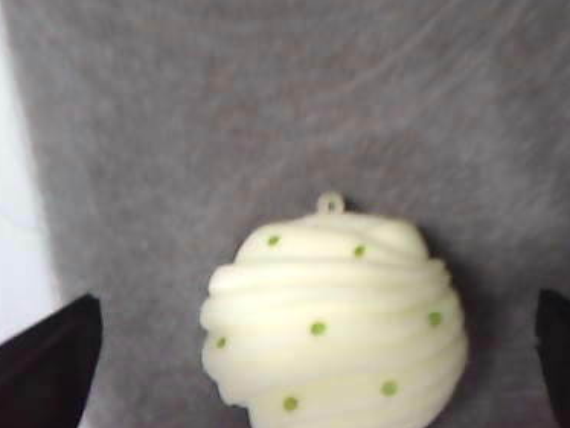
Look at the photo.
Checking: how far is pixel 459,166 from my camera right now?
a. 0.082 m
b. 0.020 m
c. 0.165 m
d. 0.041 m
c
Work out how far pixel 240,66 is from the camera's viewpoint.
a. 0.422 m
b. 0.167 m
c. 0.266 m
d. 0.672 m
b
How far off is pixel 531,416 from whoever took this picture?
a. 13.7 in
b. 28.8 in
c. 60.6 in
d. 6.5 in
d
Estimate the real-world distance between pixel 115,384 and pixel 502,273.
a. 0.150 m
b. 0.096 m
b
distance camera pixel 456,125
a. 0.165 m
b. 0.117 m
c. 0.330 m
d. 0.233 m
a
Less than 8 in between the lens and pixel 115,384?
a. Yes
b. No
a
